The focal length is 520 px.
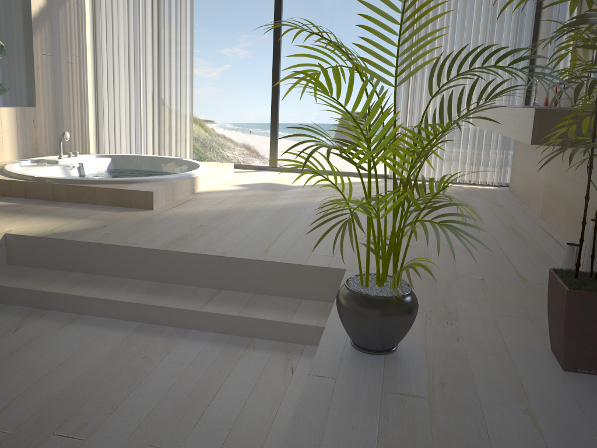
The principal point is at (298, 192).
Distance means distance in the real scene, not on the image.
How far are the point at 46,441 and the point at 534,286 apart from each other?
1971 millimetres

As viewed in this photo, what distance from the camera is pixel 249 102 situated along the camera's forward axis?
15.3 m

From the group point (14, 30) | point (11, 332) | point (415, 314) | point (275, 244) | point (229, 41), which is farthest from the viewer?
point (229, 41)

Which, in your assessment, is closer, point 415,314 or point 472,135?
point 415,314

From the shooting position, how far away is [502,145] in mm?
4867

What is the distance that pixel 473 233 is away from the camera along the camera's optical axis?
3181 mm

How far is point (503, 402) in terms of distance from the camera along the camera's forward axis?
1.38m

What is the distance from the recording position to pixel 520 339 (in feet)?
5.77

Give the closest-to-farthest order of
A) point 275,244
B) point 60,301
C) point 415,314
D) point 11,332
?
point 415,314, point 11,332, point 60,301, point 275,244

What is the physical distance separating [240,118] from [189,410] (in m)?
14.0

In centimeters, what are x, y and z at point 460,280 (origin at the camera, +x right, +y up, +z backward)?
(73, -39, -232)

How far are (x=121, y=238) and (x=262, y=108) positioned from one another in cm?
1294

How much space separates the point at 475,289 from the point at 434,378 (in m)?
0.84

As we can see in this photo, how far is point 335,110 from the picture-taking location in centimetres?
1543

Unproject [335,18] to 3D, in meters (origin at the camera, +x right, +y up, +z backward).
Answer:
(1.07, 5.05, -14.97)

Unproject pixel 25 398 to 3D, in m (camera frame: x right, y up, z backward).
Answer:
(-0.93, -0.70, -1.75)

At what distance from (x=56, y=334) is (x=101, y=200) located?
145 centimetres

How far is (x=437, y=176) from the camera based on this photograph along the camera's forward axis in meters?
5.10

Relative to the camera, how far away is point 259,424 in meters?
1.67

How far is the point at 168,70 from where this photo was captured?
547 centimetres

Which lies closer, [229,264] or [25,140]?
[229,264]

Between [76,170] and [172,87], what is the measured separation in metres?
1.41

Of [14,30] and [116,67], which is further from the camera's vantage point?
[116,67]
